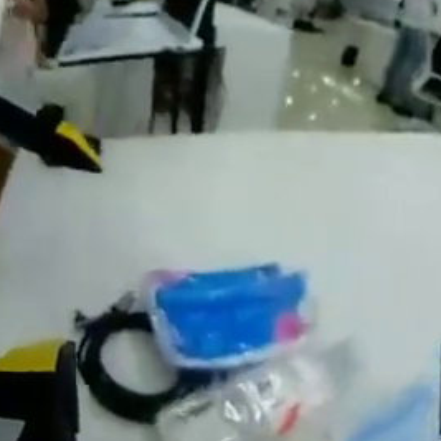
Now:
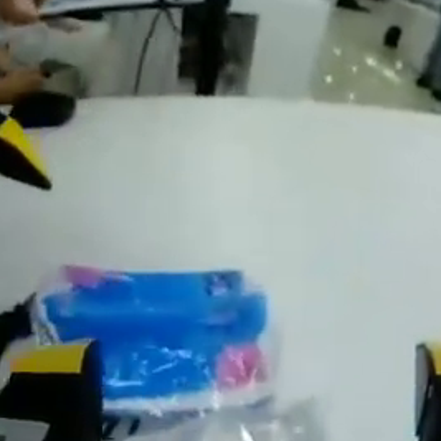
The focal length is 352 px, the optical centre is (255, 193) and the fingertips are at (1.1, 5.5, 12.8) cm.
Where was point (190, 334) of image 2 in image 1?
[252, 307]
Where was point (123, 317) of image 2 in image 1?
[202, 300]
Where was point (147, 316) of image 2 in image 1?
[221, 297]
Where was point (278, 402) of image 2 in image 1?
[324, 344]
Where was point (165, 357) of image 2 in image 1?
[237, 325]
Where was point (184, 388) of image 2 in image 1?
[253, 345]
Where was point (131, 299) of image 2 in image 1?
[205, 288]
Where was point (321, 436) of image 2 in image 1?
[361, 361]
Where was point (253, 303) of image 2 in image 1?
[298, 278]
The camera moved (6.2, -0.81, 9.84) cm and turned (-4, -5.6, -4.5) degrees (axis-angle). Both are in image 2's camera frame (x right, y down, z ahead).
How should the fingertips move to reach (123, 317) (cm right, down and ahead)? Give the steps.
Match in image 1: (202, 300)
Lens distortion: too large to triangulate
Depth: about 17.9 cm
Right of the camera: about -7.4 cm
Down from the camera: about 7.0 cm
From the fingertips = (right, down, depth) - fingertips = (-7.4, 7.0, 17.9) - (1.1, 5.5, 12.8) = (-8.5, 1.5, 5.1) cm
Would closing now pinch that exact spot? no
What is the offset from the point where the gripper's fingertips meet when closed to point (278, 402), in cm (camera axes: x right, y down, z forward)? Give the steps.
Match in image 1: (324, 344)
Lens distortion: too large to triangulate
Depth: about 19.7 cm
Right of the camera: about 1.5 cm
Down from the camera: about 13.5 cm
From the fingertips = (right, down, depth) - fingertips = (1.5, 13.5, 19.7) - (1.1, 5.5, 12.8) = (0.4, 8.0, 6.9) cm
Would closing now pinch that exact spot? no
